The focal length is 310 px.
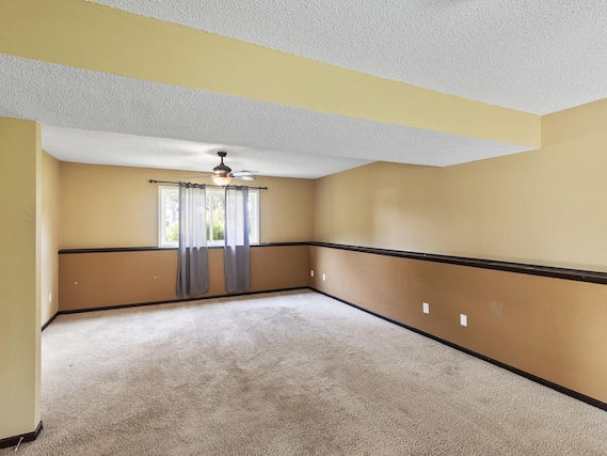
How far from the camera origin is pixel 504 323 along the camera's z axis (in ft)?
9.77

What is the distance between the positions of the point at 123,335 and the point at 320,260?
3.52m

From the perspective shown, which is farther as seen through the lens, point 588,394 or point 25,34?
point 588,394

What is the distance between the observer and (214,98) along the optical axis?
1661 millimetres

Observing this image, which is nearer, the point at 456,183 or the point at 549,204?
the point at 549,204

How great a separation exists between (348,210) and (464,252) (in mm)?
2356

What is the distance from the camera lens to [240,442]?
1.94 meters

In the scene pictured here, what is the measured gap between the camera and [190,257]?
17.7 feet

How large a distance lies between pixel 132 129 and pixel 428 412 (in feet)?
9.68

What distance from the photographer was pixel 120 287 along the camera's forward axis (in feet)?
16.3

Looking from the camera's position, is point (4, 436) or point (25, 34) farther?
point (4, 436)

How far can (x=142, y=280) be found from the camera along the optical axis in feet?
16.8

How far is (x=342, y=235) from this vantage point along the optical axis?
5.74m

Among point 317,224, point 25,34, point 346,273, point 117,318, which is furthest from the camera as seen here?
point 317,224

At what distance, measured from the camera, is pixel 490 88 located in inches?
87.7

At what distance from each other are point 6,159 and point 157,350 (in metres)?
2.32

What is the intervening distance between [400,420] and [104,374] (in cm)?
262

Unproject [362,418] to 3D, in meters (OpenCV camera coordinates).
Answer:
(0.42, 1.36, 2.20)

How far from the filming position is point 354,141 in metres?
2.53

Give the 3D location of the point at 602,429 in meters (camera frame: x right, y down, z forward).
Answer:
(2.01, 1.36, 2.11)

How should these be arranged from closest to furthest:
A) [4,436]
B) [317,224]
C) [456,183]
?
[4,436] < [456,183] < [317,224]

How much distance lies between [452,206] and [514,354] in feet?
5.36

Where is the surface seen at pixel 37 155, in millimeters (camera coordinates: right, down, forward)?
(-1739, -475, 1969)
